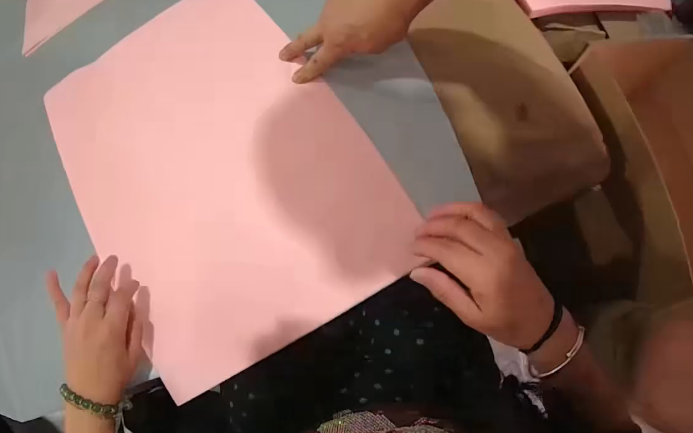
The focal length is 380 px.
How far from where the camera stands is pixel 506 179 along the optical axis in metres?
0.402

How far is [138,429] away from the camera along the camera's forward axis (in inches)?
21.93

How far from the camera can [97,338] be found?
0.285 metres

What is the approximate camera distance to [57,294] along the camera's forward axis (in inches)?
11.69

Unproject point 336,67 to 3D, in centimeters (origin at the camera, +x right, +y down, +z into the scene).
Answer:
(-0.8, -18.4, 44.9)

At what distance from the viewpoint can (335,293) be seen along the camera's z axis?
0.389 metres

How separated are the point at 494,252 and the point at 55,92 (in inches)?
23.52

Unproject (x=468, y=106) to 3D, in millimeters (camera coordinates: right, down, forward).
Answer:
(146, -133, 427)

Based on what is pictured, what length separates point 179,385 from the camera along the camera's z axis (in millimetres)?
367

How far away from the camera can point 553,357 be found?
273 millimetres

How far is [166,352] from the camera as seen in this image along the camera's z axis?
0.374m

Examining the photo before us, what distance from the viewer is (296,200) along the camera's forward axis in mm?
405

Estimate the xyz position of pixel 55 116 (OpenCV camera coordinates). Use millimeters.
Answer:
(-404, -162, 419)

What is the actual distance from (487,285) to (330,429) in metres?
0.201

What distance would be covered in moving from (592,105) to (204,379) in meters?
0.640

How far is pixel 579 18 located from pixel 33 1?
39.38 inches
